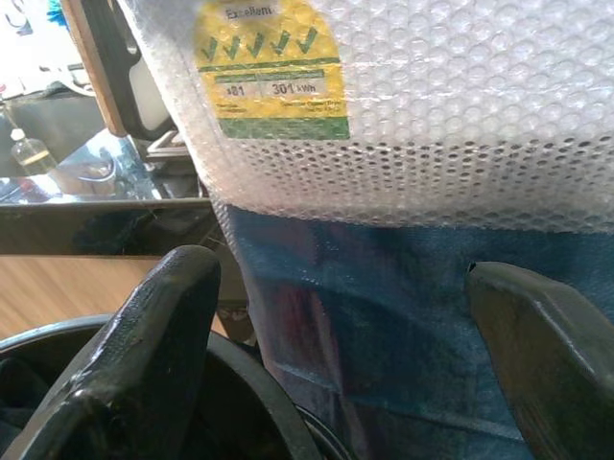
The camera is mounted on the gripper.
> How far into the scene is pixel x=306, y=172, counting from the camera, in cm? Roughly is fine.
24 centimetres from the camera.
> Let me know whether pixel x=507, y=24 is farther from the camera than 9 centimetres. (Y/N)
Y
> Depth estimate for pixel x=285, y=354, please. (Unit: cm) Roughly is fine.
Close to 40 centimetres.
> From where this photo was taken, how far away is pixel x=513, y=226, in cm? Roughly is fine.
About 23 centimetres.
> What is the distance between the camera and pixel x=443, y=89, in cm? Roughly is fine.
Its depth is about 18 centimetres.
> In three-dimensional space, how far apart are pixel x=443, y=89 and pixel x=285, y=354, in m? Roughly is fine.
roughly 0.31 metres
